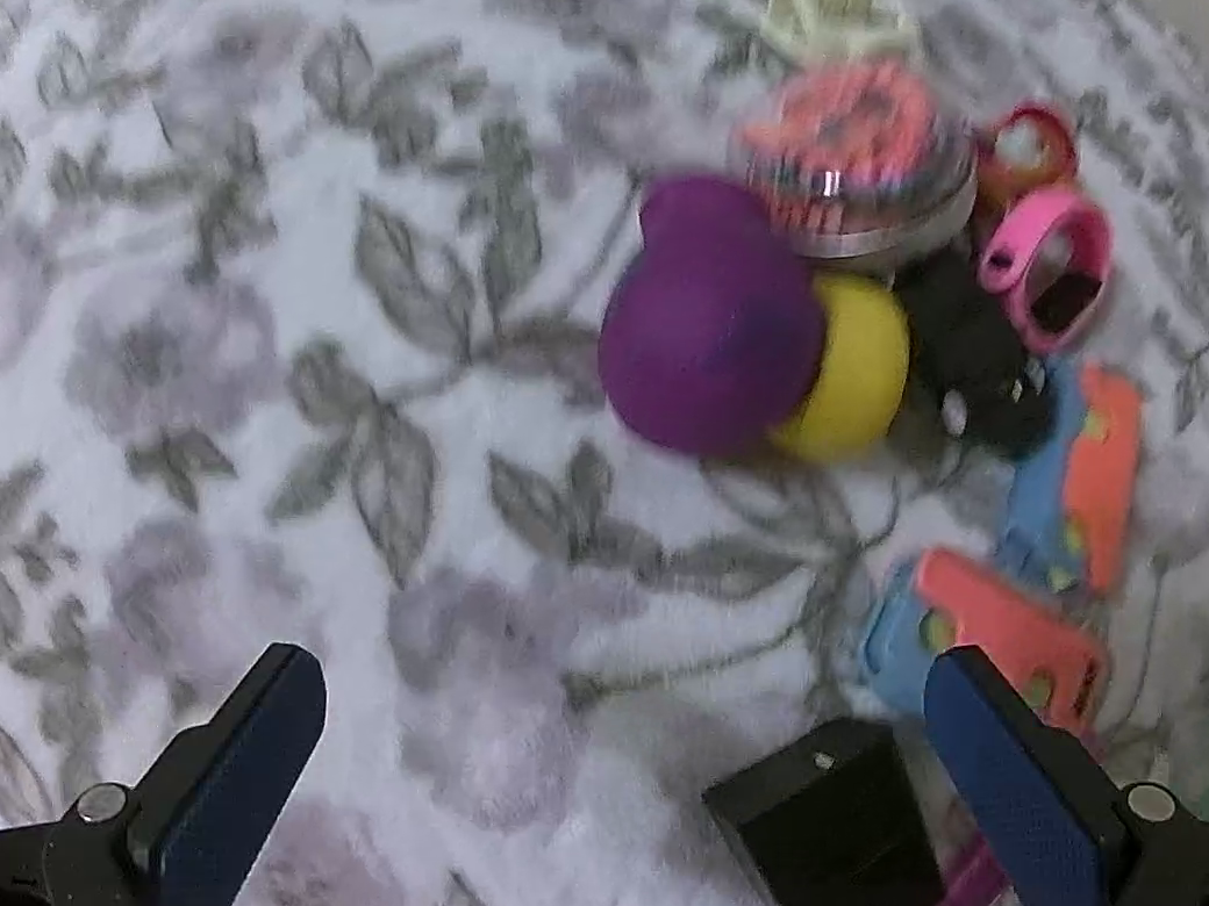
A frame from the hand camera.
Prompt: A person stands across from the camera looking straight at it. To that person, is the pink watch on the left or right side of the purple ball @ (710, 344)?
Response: Left

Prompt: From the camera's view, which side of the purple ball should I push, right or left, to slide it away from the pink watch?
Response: Right

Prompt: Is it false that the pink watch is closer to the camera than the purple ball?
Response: Yes

